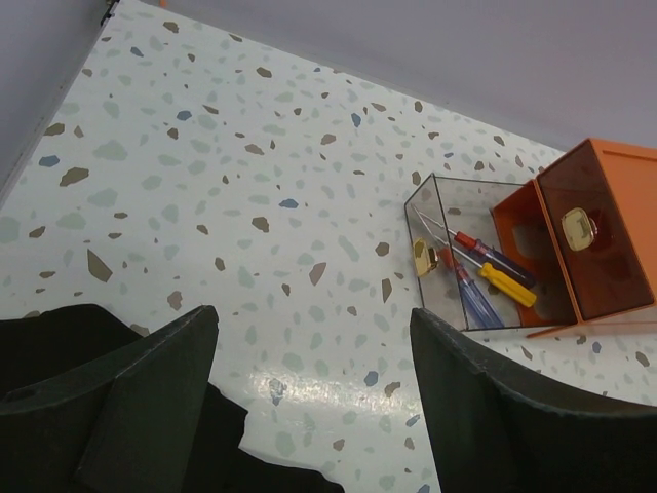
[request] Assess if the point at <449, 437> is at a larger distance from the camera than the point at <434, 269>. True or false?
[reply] false
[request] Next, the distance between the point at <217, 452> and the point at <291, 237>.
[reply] around 0.200 m
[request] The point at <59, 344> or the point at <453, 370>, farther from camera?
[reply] the point at <59, 344>
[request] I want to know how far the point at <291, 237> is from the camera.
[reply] around 0.402 m
